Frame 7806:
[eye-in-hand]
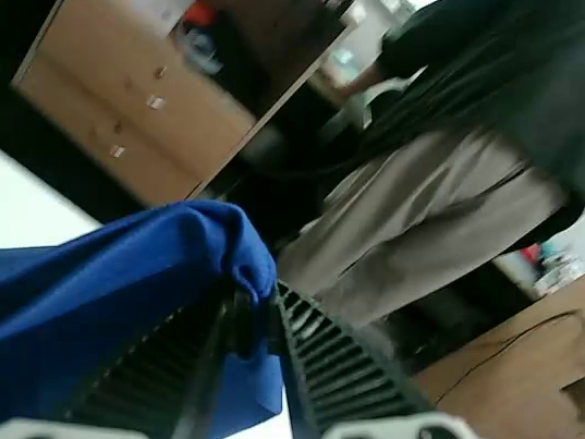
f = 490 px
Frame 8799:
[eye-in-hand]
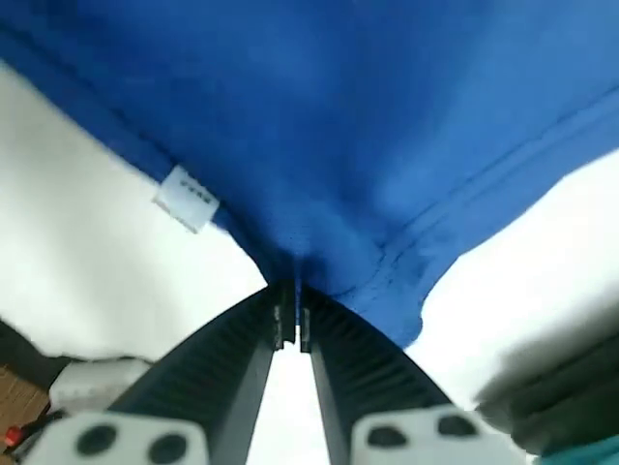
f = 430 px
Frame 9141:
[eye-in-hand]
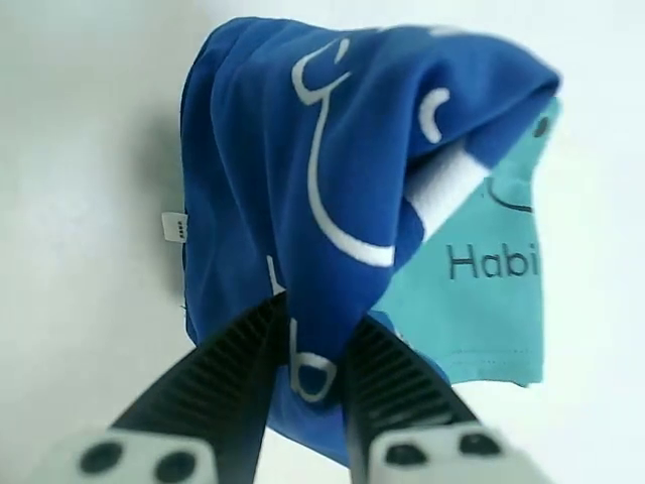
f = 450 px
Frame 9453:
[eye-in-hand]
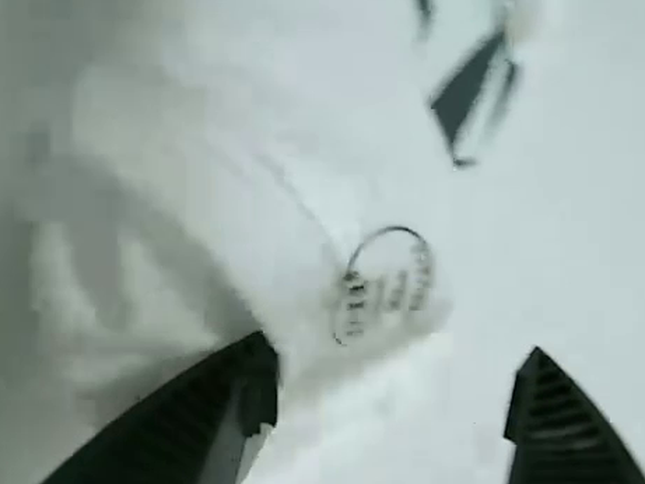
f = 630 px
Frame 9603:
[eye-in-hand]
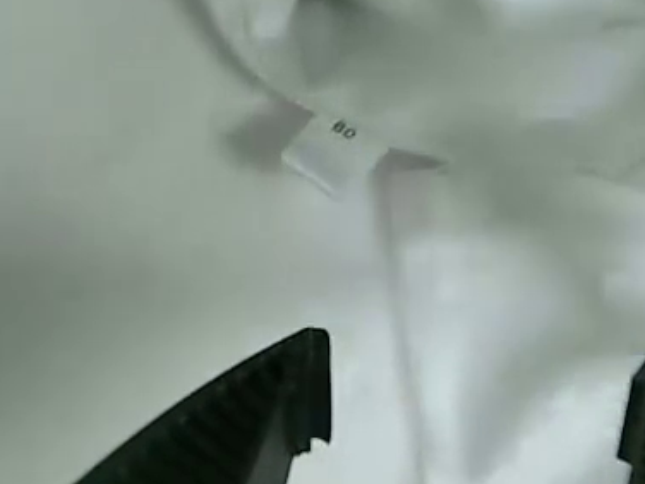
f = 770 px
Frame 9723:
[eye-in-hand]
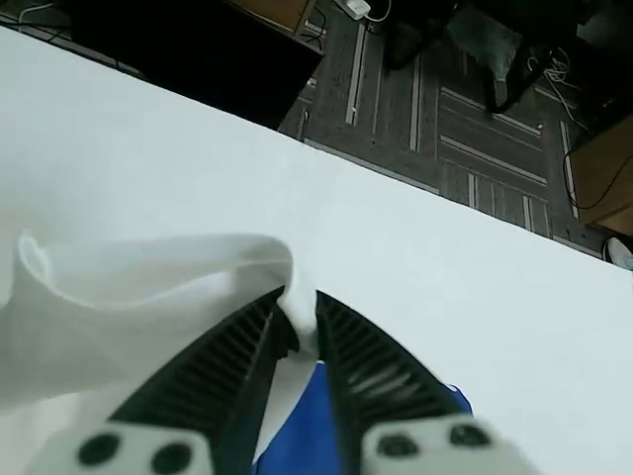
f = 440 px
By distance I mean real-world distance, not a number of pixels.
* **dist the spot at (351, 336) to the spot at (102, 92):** 0.32 metres.
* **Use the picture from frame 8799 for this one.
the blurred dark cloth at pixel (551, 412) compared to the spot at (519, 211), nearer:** The spot at (519, 211).
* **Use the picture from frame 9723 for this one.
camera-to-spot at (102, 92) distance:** 0.34 metres.
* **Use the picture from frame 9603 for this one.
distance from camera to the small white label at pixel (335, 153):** 0.15 metres.
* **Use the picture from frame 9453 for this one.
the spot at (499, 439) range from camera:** 0.19 metres.
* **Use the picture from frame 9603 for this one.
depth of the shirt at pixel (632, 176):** 0.16 metres.
